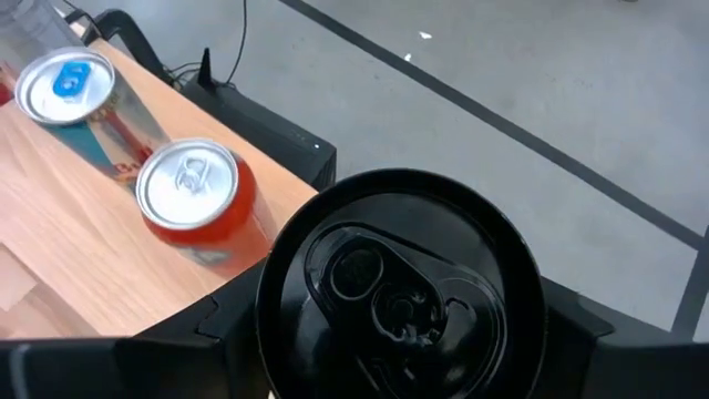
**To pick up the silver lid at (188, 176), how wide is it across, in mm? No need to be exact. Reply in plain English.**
That'd be about 55 mm.

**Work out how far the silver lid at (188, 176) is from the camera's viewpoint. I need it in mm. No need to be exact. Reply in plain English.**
That's 200 mm.

